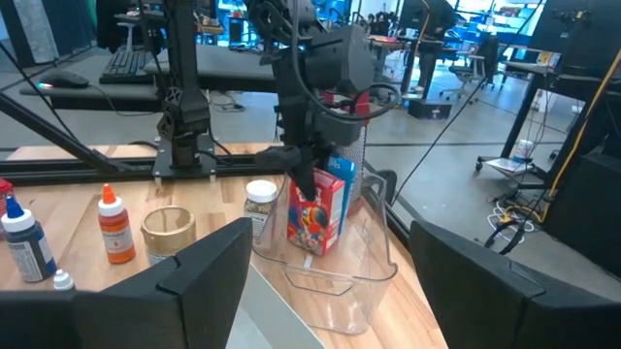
To spot the red-capped bottle seen at x=114, y=227 near the end of an edge-to-edge sweep of the photo, should the sweep begin at the left or right edge?
A: right B: left

A

To line up the gripper with the blue bottle seen at x=31, y=252, which way, right or left, should the gripper be moved in the camera's view?
A: left B: right

A

Laying a cloth over one half of the frame, left or right, which half leaves the blue bottle seen at x=31, y=252 uncovered?
A: left B: right

B

